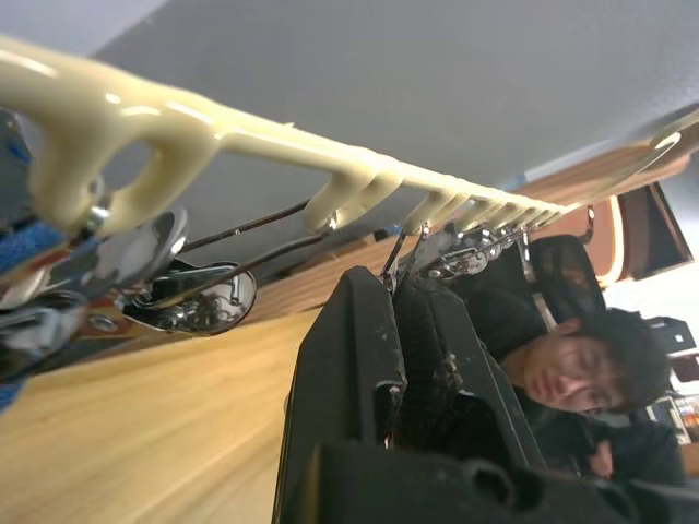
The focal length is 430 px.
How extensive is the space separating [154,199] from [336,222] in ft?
0.121

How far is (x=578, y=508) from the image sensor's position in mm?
48

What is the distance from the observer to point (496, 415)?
0.200ft

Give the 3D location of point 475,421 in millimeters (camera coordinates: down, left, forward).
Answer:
(24, -19, 63)

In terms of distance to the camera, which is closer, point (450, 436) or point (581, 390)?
point (450, 436)

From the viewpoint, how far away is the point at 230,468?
0.345 meters

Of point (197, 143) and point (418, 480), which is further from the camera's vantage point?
point (197, 143)

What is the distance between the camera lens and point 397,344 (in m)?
0.068

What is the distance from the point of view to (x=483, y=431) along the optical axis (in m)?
0.062

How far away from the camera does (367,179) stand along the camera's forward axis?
0.272 ft

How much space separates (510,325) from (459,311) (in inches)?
33.89

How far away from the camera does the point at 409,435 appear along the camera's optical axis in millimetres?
70

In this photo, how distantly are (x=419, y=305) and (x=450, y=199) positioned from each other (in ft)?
0.124

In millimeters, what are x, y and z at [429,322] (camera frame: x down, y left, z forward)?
(10, -14, 74)

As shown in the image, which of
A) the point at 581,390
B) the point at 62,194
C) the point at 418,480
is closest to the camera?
the point at 418,480

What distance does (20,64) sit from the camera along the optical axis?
5.0 cm

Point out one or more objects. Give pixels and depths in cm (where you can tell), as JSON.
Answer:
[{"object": "metal clip", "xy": [421, 241]}, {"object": "person", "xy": [568, 378], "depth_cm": 77.7}]
